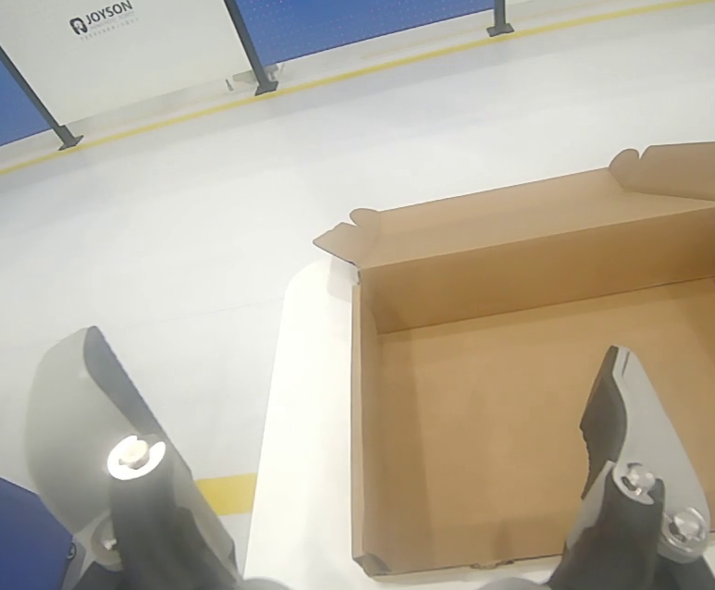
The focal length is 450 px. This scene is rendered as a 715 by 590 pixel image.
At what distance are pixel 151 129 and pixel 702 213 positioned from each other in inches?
138.84

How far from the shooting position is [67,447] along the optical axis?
9.1 cm

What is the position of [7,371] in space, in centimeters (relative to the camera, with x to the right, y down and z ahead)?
(-142.0, 30.8, 182.9)

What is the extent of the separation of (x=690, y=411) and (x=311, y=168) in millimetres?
2142

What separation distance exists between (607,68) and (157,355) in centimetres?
245.1

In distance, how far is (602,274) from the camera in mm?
370

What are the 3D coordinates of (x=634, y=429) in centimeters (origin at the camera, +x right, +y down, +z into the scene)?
(5.7, 2.8, 8.4)

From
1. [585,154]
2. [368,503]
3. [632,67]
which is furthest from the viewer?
[632,67]

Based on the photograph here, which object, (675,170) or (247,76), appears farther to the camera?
(247,76)

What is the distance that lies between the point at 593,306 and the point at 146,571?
15.39 inches

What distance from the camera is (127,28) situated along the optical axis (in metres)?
2.97

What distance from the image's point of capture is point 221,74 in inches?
126.73

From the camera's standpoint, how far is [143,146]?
3.06 metres

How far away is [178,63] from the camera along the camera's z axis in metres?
3.16

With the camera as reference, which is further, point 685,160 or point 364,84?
point 364,84

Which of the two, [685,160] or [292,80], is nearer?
[685,160]

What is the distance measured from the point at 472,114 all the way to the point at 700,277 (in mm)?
2045

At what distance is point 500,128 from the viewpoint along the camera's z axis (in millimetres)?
2038

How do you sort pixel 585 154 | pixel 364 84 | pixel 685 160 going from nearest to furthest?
pixel 685 160 < pixel 585 154 < pixel 364 84

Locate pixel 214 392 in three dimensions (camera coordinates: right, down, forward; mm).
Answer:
(-466, 318, 1456)

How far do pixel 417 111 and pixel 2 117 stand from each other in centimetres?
314.9

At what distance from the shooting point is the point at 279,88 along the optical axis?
313.2cm

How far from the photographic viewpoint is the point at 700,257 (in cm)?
35.2
